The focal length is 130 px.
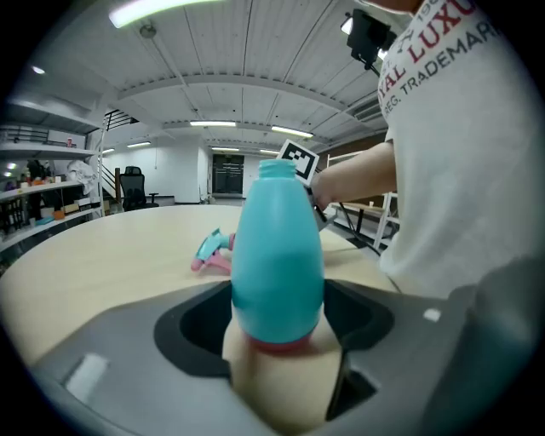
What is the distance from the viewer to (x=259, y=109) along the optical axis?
2682 millimetres

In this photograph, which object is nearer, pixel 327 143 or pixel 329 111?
pixel 329 111

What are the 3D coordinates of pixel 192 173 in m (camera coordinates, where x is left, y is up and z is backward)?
(3.330, 1.843, -4.558)

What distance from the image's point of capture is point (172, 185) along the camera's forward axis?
442.1 cm

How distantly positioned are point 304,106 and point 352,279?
3.544 metres

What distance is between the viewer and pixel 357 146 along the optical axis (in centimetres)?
299.8

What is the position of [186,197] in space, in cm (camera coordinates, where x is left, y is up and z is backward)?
(365.6, 86.5, -477.3)

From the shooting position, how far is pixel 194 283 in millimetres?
163

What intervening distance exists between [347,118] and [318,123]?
896 millimetres

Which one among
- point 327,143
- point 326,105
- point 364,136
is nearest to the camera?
point 326,105

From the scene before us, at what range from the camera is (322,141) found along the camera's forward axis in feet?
13.498

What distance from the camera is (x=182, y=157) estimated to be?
4.248m

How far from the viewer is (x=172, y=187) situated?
14.587 feet

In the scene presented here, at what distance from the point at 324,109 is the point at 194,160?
15.954 ft

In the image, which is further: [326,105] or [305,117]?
[305,117]

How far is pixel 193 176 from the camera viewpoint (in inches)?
181.98

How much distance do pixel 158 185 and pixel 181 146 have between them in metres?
1.856

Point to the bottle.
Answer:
(278,255)
